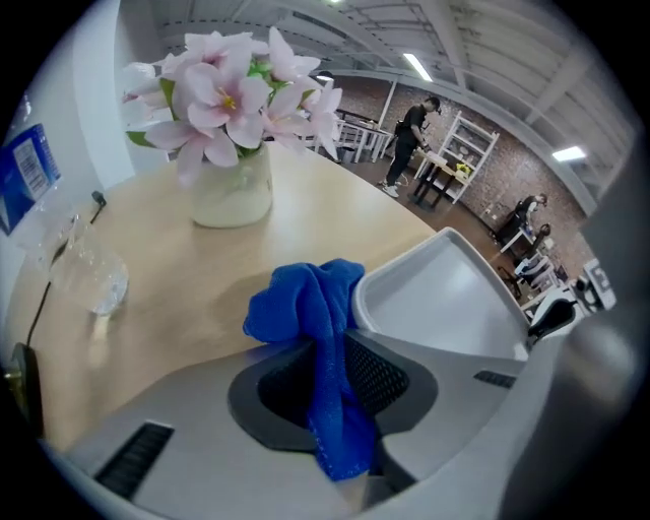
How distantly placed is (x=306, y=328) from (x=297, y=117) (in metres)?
0.156

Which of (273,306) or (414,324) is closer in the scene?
(273,306)

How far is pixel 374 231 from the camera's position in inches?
8.62

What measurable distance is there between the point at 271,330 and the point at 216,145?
0.130 metres

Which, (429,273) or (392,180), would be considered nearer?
(429,273)

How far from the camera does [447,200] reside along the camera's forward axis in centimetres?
306.1

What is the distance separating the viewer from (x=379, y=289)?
14.3 centimetres

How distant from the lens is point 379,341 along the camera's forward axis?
0.080 meters

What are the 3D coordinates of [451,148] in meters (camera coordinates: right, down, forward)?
(3.092, -2.681, 2.651)

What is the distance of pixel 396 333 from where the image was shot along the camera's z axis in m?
0.114

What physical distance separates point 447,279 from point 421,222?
15.3cm

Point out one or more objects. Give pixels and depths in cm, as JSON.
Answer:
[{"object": "blue cloth", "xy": [304, 306], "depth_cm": 10.2}]

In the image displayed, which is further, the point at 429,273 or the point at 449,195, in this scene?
the point at 449,195

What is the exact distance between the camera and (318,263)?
0.526 ft

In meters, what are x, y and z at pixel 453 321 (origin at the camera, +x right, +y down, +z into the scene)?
(0.140, 0.071, 0.132)

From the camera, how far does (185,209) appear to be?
0.167m

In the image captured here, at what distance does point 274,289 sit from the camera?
104 millimetres

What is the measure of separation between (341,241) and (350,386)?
151mm
